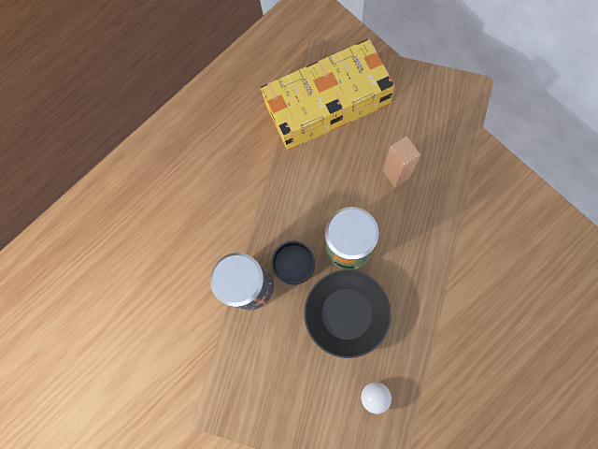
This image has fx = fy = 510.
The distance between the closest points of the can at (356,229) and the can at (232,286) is 8.7 centimetres.
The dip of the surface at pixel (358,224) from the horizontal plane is 0 degrees.
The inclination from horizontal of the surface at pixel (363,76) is 0 degrees.
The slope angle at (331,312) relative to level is 0 degrees.
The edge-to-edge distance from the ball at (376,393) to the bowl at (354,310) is 3.9 centimetres.
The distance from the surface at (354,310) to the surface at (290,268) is 11.0 centimetres.
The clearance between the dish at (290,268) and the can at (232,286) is 0.7 centimetres.
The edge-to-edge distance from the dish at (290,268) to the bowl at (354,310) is 1.7 centimetres.
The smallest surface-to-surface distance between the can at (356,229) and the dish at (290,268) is 2.0 centimetres.
